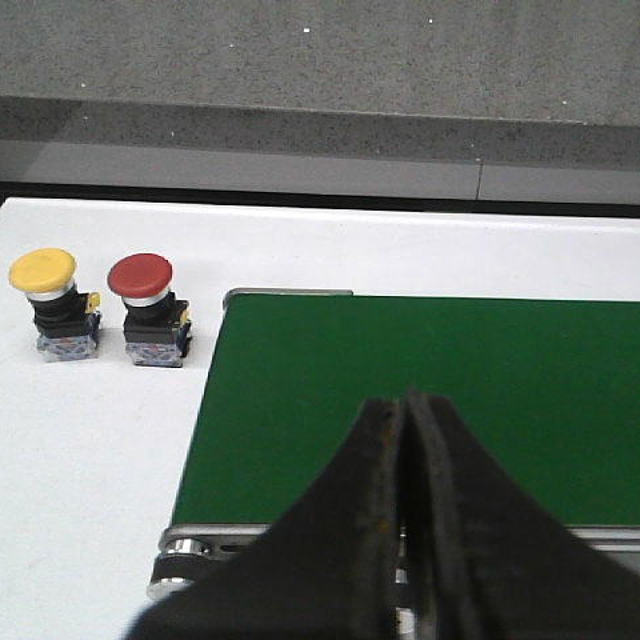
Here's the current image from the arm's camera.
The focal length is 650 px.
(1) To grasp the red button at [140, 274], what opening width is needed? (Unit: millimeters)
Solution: 37 millimeters.
